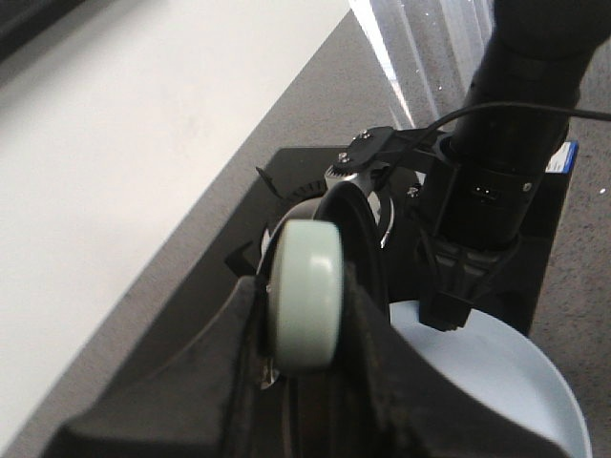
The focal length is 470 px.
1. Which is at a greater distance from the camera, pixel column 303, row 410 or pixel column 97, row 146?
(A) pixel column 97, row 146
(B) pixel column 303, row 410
(A) pixel column 97, row 146
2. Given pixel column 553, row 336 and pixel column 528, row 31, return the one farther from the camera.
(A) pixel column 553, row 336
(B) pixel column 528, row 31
(A) pixel column 553, row 336
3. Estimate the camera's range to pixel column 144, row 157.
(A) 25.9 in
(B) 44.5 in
(A) 25.9 in
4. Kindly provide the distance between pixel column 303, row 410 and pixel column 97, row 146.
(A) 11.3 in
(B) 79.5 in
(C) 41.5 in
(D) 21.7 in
(D) 21.7 in
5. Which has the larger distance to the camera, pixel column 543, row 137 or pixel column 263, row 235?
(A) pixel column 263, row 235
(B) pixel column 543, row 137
(A) pixel column 263, row 235
